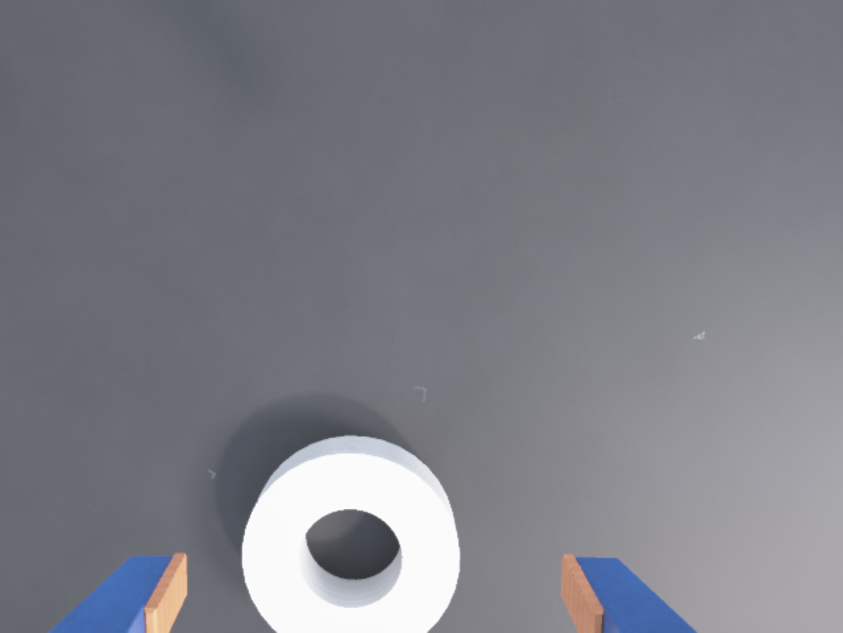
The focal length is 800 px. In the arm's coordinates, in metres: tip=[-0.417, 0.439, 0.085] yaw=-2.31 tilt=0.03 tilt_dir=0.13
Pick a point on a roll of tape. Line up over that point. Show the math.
Roll of tape: pixel (360, 485)
Where the gripper would land: (382, 405)
Error right in the image ≈ -0.006 m
Error up in the image ≈ -0.020 m
Image right, in the arm's axes = (cos(yaw), sin(yaw)) = (cos(-2.31), sin(-2.31)) = (-0.674, -0.739)
Image up, in the arm's axes = (-sin(yaw), cos(yaw)) = (0.739, -0.674)
Move = error right × image right + error up × image up = -0.006 × (-0.674, -0.739) + (-0.020) × (0.739, -0.674) = (-0.011, 0.018) m
Target = tip + move = (-0.417, 0.439) + (-0.011, 0.018) = (-0.428, 0.457) m
Length of the move = √((-0.011)² + 0.018²) = 0.021 m
Lined up to begin with (within 0.02 m)? 0.021 ≥ 0.02, so no
